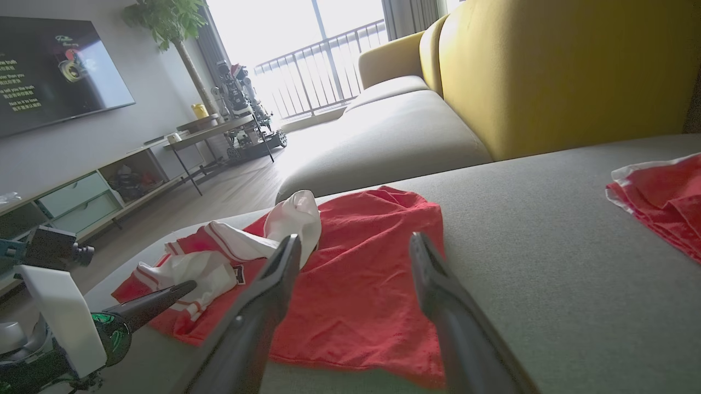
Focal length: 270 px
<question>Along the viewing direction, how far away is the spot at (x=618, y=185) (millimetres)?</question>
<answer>I'd say 258 millimetres.</answer>
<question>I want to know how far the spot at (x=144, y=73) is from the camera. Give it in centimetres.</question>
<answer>275.9 centimetres.</answer>
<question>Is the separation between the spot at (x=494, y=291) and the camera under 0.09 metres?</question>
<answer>No.</answer>
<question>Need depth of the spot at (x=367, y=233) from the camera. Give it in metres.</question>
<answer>The depth is 0.277 metres.</answer>
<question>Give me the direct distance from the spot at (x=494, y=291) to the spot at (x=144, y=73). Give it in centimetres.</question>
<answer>About 379.0 centimetres, straight-line.</answer>
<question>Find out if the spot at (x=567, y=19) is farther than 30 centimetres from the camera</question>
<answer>Yes.</answer>
